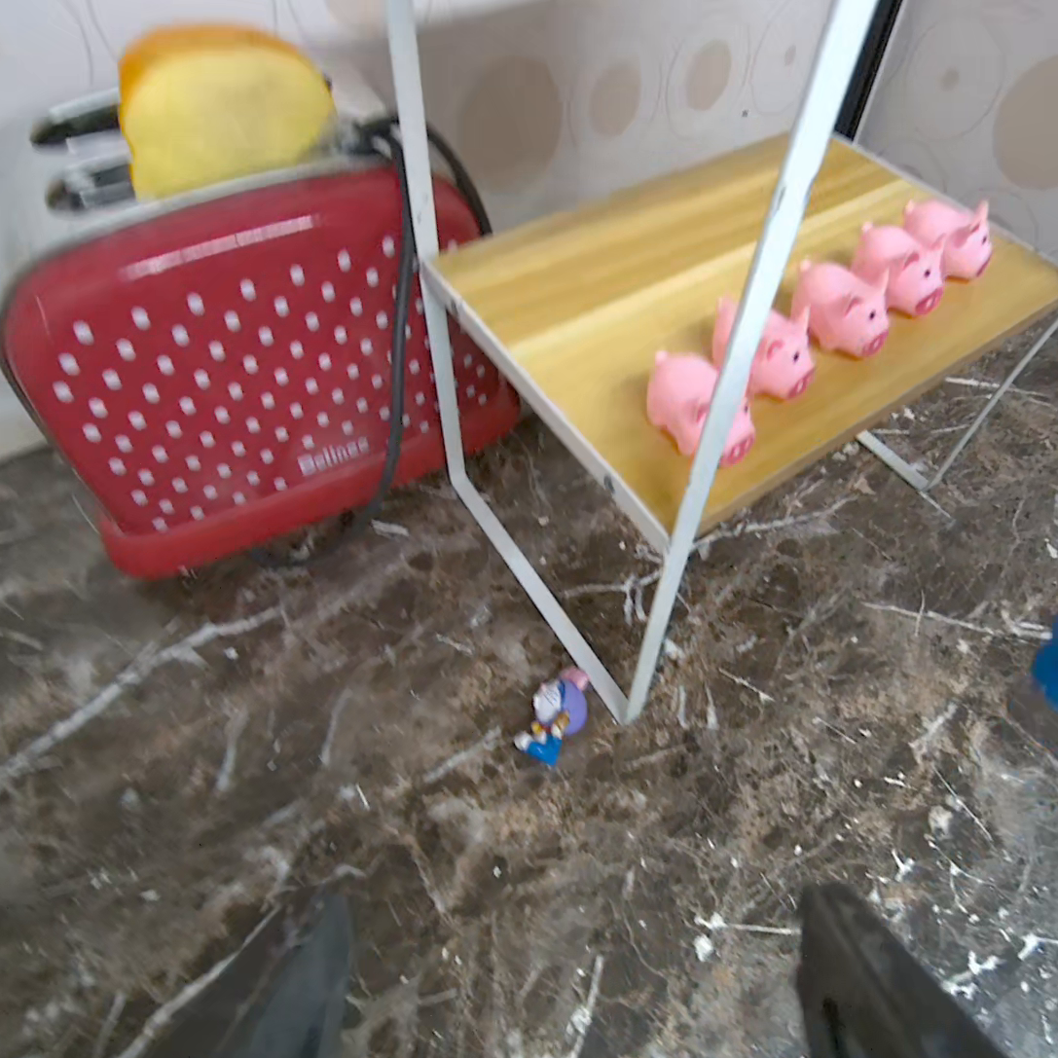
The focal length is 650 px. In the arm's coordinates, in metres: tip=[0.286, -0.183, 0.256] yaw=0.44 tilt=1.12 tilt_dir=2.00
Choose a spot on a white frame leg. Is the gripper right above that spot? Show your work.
White frame leg: at (714, 447)
Where the gripper would land: (553, 1021)
Error right in the picture ≈ 0.047 m
Error up in the picture ≈ 0.130 m
Picture right, in the arm's axes = (cos(yaw), sin(yaw)) = (cos(0.44), sin(0.44)) = (0.905, 0.426)
Picture up, in the arm's axes = (-sin(yaw), cos(yaw)) = (-0.426, 0.905)
Move = error right × picture right + error up × picture up = 0.047 × (0.905, 0.426) + 0.130 × (-0.426, 0.905) = (-0.013, 0.138) m
New position = tip + move = (0.286, -0.183) + (-0.013, 0.138) = (0.273, -0.045) m
Length of the move = √((-0.013)² + 0.138²) = 0.139 m
Lined up (within 0.02 m)? 0.139 ≥ 0.02, so no
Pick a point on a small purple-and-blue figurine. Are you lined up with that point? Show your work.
Small purple-and-blue figurine: at (558, 715)
Where the gripper would land: (553, 1021)
Error right in the picture ≈ 0.000 m
Error up in the picture ≈ 0.123 m
Picture right, in the arm's axes = (cos(yaw), sin(yaw)) = (cos(0.44), sin(0.44)) = (0.905, 0.426)
Picture up, in the arm's axes = (-sin(yaw), cos(yaw)) = (-0.426, 0.905)
Move = error right × picture right + error up × picture up = 0.000 × (0.905, 0.426) + 0.123 × (-0.426, 0.905) = (-0.052, 0.111) m
New position = tip + move = (0.286, -0.183) + (-0.052, 0.111) = (0.234, -0.072) m
Length of the move = √((-0.052)² + 0.111²) = 0.123 m
Lined up (within 0.02 m)? 0.123 ≥ 0.02, so no
